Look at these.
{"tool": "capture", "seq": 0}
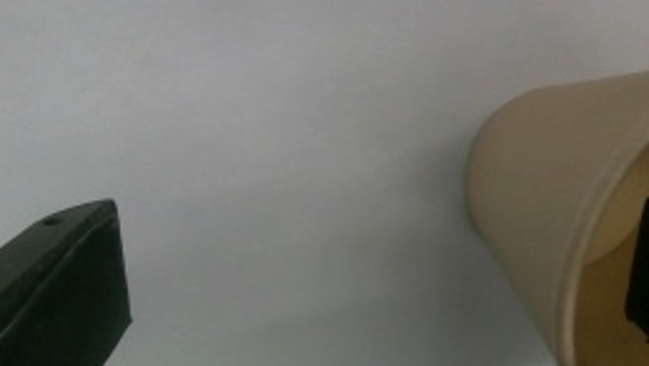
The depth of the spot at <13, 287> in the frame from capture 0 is 6.5 cm.
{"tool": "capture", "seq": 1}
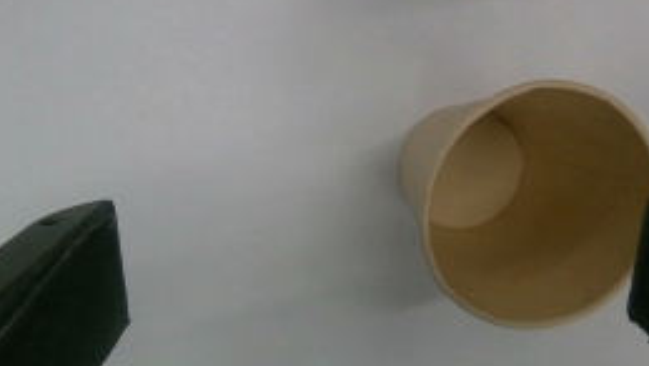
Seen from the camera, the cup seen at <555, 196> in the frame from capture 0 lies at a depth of 8.8 cm.
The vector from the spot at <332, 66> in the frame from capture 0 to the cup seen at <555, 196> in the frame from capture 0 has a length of 7.5 cm.
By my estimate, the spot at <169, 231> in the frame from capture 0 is 15.4 cm from the camera.
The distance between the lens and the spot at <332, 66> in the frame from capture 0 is 14.6 cm.
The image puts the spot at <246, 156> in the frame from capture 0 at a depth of 15.0 cm.
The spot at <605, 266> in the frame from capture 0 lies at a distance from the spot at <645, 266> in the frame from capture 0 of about 6.8 cm.
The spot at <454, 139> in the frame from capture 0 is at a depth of 15.2 cm.
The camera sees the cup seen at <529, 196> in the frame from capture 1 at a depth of 22.5 cm.
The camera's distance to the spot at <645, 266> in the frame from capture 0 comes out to 9.2 cm.
